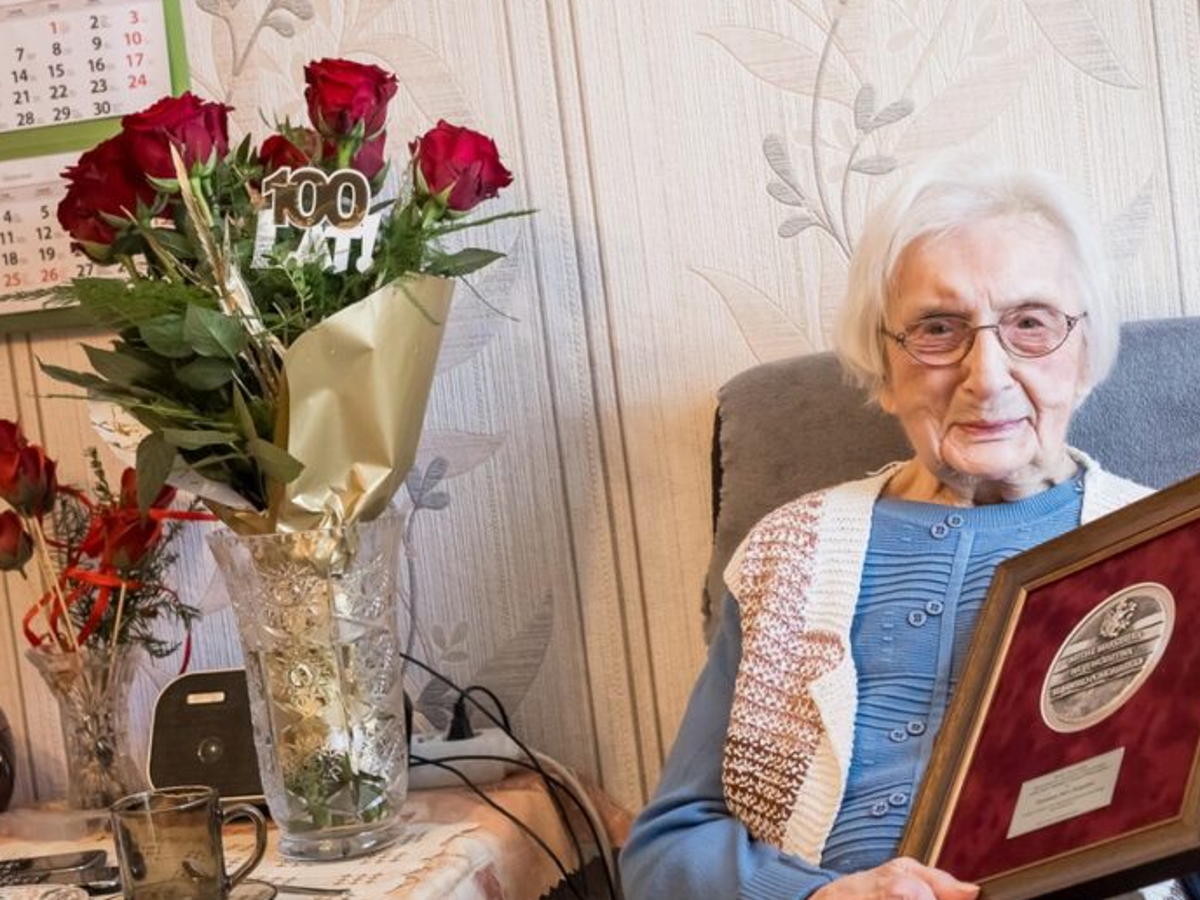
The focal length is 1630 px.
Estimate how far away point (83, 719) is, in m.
1.754
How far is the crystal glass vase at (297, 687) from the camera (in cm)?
150.9
